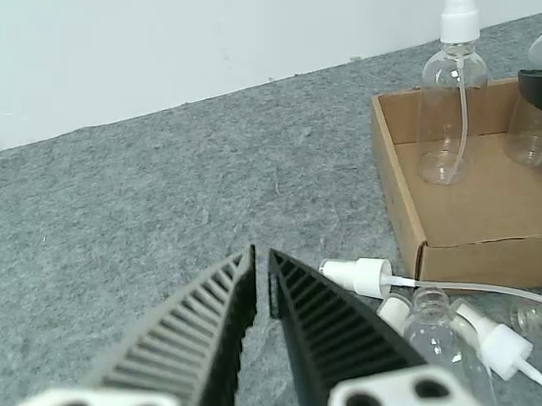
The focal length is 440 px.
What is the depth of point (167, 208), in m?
0.324
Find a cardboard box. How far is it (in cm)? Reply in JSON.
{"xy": [517, 226], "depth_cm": 27.8}
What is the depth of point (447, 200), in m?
0.301
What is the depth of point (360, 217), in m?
0.292
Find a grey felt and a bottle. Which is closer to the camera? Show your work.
Grey felt: pixel (111, 214), depth ≈ 32.8 cm
Bottle: pixel (455, 74), depth ≈ 26.8 cm
Comparison: 26.8 < 32.8
Answer: bottle
